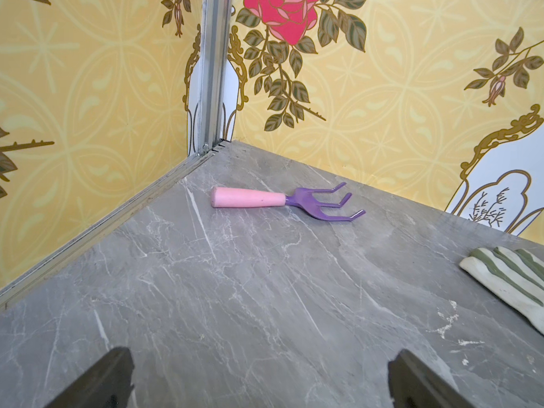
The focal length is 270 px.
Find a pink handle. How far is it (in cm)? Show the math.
Position in the image: (225, 197)
Edges: (211, 197), (285, 197)
Size in pixels = 285 - 211 = 74 px
True size ≈ 10.3 cm
Depth = focal length × true size / size in pixels = 270 × 10.3 / 74 = 37.6 cm
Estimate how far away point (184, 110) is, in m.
0.47
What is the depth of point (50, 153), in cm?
27.0
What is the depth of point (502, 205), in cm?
45.9
